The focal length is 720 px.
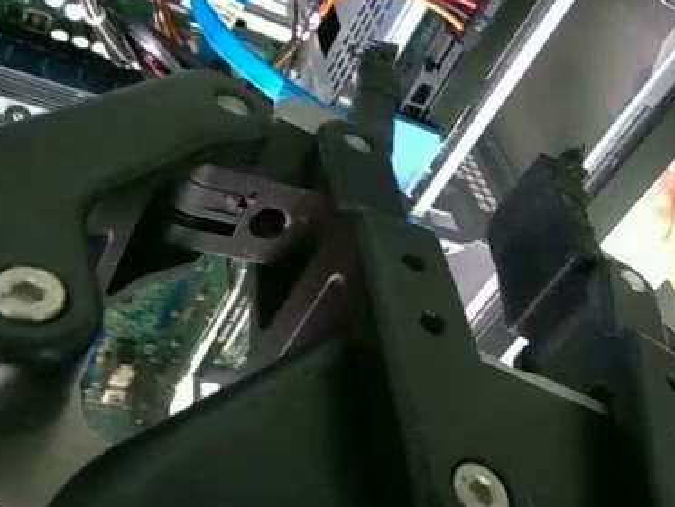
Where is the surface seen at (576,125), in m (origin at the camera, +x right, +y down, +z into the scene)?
(0.098, -0.052, 0.283)

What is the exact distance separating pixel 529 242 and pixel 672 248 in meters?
0.422

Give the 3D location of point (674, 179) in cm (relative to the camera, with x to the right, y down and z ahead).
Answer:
(23.4, -5.1, 47.6)

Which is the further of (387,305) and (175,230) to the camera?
(175,230)

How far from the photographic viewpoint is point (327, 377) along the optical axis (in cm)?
7.7

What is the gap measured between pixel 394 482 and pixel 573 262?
7.0 cm

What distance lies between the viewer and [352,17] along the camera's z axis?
26.3 centimetres

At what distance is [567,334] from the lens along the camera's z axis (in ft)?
0.376

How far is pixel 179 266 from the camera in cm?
10.8

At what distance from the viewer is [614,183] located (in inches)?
9.56

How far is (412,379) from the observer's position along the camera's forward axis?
0.072 m

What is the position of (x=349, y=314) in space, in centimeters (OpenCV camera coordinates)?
(0.2, 0.7, 8.7)

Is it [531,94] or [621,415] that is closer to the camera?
[621,415]

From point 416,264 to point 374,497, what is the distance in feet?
0.100

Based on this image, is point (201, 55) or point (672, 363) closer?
point (672, 363)

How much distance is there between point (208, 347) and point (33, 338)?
340 millimetres

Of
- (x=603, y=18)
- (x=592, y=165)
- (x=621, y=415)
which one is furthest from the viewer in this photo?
(x=603, y=18)

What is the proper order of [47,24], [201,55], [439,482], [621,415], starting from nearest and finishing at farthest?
1. [439,482]
2. [621,415]
3. [201,55]
4. [47,24]

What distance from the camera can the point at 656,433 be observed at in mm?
80

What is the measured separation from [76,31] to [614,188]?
246 mm

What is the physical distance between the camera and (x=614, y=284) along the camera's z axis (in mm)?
114

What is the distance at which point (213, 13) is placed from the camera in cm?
20.1

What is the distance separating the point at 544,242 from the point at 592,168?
127 mm
